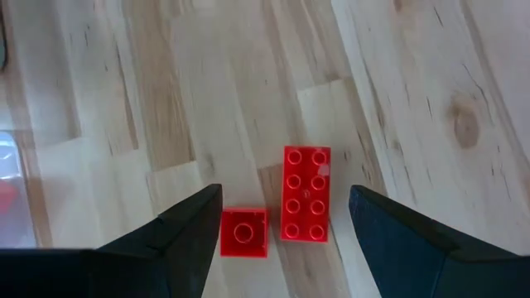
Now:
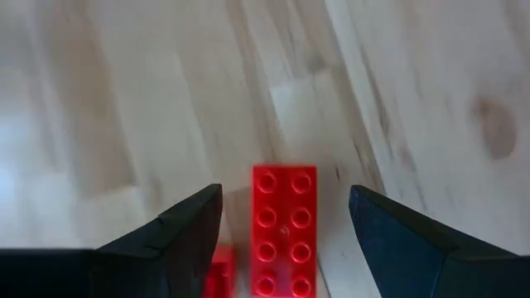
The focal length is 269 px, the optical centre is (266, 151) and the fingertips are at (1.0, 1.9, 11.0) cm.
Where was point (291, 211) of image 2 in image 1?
[311, 177]
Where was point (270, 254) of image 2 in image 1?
[295, 208]
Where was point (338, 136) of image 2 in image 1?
[346, 128]
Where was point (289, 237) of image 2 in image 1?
[309, 197]
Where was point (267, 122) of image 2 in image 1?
[294, 115]
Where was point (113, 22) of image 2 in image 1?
[183, 40]
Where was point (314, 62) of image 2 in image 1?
[330, 73]
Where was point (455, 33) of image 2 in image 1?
[434, 55]
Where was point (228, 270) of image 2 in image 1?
[264, 218]
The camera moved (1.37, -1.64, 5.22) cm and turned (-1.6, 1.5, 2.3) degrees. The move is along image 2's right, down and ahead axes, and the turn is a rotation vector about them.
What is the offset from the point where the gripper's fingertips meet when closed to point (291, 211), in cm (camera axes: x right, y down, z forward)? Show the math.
In image 1: (311, 177)
Lens distortion: small
Corrected for the turn = (311, 177) rotated by (1.6, -1.5, -2.3) degrees = (305, 168)
Disparity in y = 168 − 211 = -43 px
Pixels from centre = 168 − 151 = 17 px
Depth = (focal length × move down − pixels from centre × move ahead) ÷ disparity = (269 × (-1.64) − 17 × 5.22) ÷ (-43) = (-441.16 − 88.74) ÷ (-43) = -529.9 ÷ (-43) = 12.3 cm
Right of the camera = (x − centre x) × depth ÷ focal length = (291 − 266) × 12.3 ÷ 269 = 1.1 cm
Down from the camera = (y − centre y) × depth ÷ focal length = (211 − 151) × 12.3 ÷ 269 = 2.7 cm
From the fingertips = (right, down, depth) − fingertips = (1.1, 2.7, 12.3) − (1.0, 1.9, 11.0) = (0.1, 0.8, 1.3) cm
If I closed now, would that point be between the fingertips? maybe
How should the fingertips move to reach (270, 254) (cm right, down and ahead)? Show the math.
In image 1: (295, 208)
Lens distortion: small
Corrected for the turn = (295, 208) rotated by (1.6, -1.5, -2.3) degrees = (290, 199)
Disparity in y = 199 − 254 = -55 px
Pixels from centre = 199 − 151 = 48 px
Depth = (focal length × move down − pixels from centre × move ahead) ÷ disparity = (269 × (-1.64) − 48 × 5.22) ÷ (-55) = (-441.16 − 250.56) ÷ (-55) = -691.72 ÷ (-55) = 12.6 cm
Right of the camera = (x − centre x) × depth ÷ focal length = (270 − 266) × 12.6 ÷ 269 = 0.2 cm
Down from the camera = (y − centre y) × depth ÷ focal length = (254 − 151) × 12.6 ÷ 269 = 4.8 cm
From the fingertips = (right, down, depth) − fingertips = (0.2, 4.8, 12.6) − (1.0, 1.9, 11.0) = (-0.8, 2.9, 1.6) cm
If I closed now, would that point be between the fingertips? no
